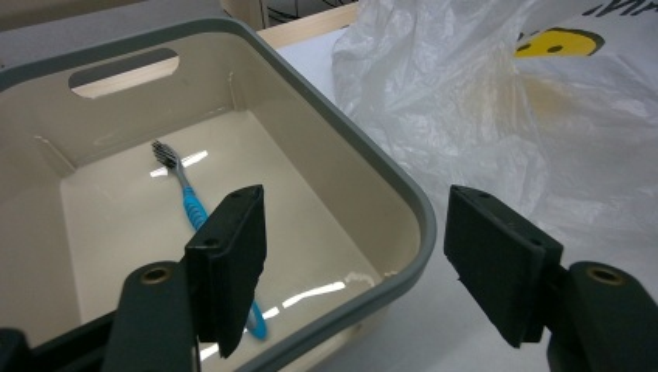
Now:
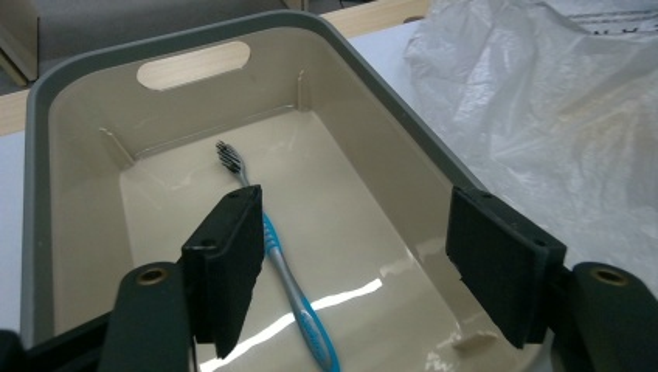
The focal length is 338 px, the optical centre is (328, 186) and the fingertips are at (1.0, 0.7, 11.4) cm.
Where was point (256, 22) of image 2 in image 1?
[181, 29]
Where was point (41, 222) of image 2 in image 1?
out of view
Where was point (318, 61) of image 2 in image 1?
[245, 63]
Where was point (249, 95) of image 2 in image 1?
[184, 99]
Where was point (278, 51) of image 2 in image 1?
[206, 56]
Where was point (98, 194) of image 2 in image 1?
[37, 202]
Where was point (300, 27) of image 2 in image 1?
[223, 31]
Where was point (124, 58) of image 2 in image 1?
[52, 68]
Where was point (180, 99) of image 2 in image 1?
[115, 106]
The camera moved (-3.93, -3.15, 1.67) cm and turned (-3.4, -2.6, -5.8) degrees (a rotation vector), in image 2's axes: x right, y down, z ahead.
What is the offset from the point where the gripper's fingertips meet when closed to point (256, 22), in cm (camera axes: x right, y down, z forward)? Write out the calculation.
Same point in image 1: (181, 29)
Lens distortion: small
Corrected for the turn = (181, 29) rotated by (3.4, 2.6, 5.8) degrees = (212, -7)
Disparity in x = 212 - 256 = -44 px
Pixels from centre = 212 - 328 = -116 px
Depth = (focal length * move right - pixels from centre * move ahead) / disparity = (338 * (-3.93) - (-116) * 1.67) / (-44) = (-1328.34 - (-193.72)) / (-44) = -1134.62 / (-44) = 25.8 cm
Right of the camera = (x - centre x) * depth / focal length = (256 - 328) * 25.8 / 338 = -5.5 cm
Down from the camera = (y - centre y) * depth / focal length = (22 - 186) * 25.8 / 338 = -12.5 cm
From the fingertips = (right, down, depth) - fingertips = (-5.5, -12.5, 25.8) - (1.0, 0.7, 11.4) = (-6.5, -13.2, 14.4) cm
Would the fingertips close on that exact spot? no
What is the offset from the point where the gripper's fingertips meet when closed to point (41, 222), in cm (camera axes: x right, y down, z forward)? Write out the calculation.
Same point in image 1: out of view, so can't triangulate
Depth: about 15.4 cm
Right of the camera: about -13.3 cm
Down from the camera: about 1.7 cm
From the fingertips = (right, down, depth) - fingertips = (-13.3, 1.7, 15.4) - (1.0, 0.7, 11.4) = (-14.3, 1.0, 4.0) cm
Would the fingertips close on that exact spot? no
